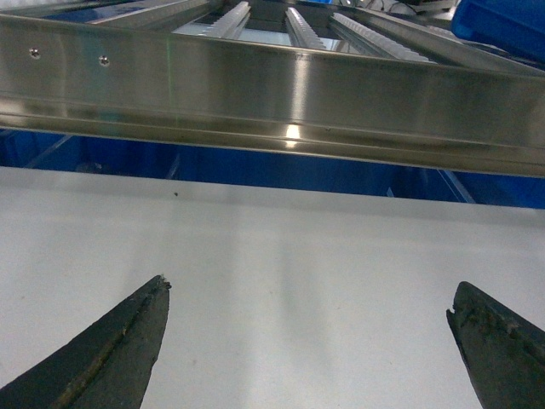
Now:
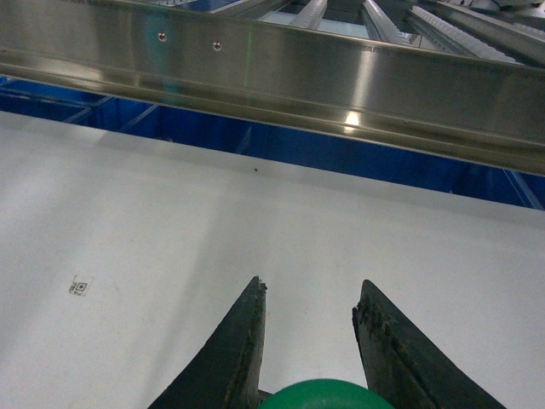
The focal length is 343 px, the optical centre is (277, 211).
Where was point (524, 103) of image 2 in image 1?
[445, 101]
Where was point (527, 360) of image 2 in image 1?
hidden
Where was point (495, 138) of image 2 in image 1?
[422, 138]
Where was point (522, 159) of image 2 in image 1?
[450, 157]
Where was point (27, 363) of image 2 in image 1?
out of view
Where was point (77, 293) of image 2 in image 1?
out of view
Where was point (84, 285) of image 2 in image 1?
out of view
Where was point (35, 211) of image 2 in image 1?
out of view
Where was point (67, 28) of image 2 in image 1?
out of view
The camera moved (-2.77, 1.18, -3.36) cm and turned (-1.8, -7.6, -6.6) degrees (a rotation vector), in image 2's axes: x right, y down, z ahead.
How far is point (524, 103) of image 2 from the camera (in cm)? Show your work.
Same point in image 1: (445, 101)
Lens distortion: small
Corrected for the turn = (445, 101) rotated by (1.8, 7.6, 6.6) degrees = (522, 104)
Shift in x = 522 − 524 = -2 px, too small to triangulate
Depth ≈ 32.2 cm
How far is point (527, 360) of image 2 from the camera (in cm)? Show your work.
Same point in image 1: hidden, so can't triangulate
Depth ≈ 30.3 cm
